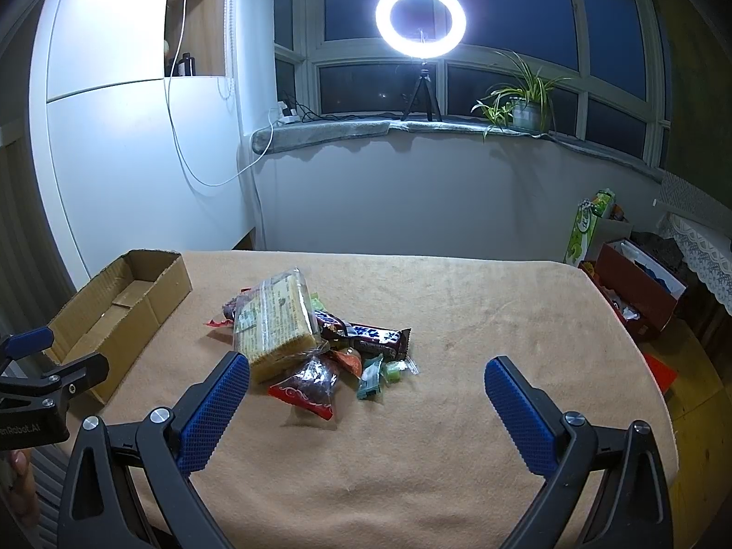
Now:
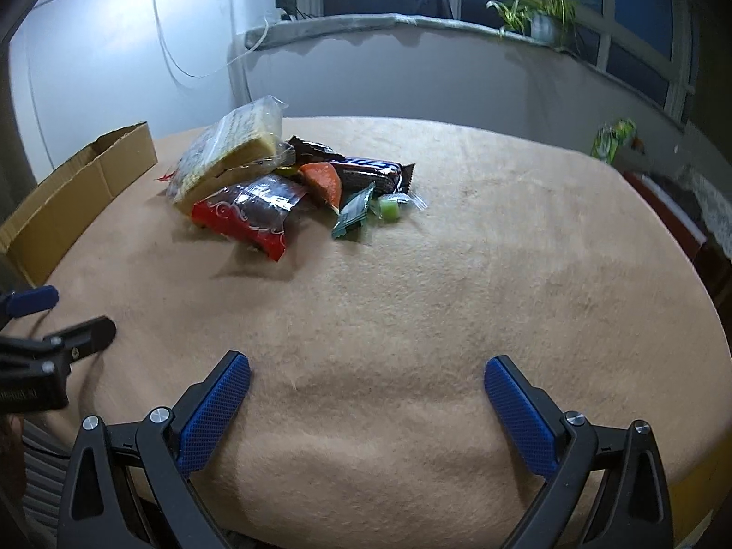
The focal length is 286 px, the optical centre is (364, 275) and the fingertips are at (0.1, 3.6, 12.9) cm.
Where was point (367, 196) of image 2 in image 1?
[378, 368]
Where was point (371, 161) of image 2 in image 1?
[379, 330]
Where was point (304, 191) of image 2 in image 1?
[336, 368]
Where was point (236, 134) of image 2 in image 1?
[283, 322]
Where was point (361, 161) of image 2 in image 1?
[372, 332]
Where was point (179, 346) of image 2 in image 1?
[270, 470]
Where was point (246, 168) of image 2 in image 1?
[296, 355]
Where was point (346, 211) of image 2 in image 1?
[365, 378]
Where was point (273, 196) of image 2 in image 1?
[320, 381]
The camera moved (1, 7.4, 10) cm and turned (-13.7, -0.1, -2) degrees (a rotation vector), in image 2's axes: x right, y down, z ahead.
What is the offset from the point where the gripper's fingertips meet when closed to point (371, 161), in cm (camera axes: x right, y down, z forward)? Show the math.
Same point in image 1: (379, 330)
Lens distortion: too large to triangulate
Estimated depth ≈ 20.2 cm
Right of the camera ≈ 0.6 cm
Down from the camera ≈ -8.5 cm
From the fingertips = (right, down, depth) - fingertips = (0.6, -8.5, 20.2) - (0.1, 3.6, 12.9) = (0.5, -12.1, 7.3) cm
Between the fingers? no
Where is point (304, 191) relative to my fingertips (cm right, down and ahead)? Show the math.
Same point in image 1: (336, 368)
Lens distortion: too large to triangulate
Estimated depth ≈ 16.5 cm
Right of the camera ≈ -3.6 cm
Down from the camera ≈ -5.1 cm
From the fingertips = (right, down, depth) - fingertips = (-3.6, -5.1, 16.5) - (0.1, 3.6, 12.9) = (-3.7, -8.7, 3.6) cm
Between the fingers? no
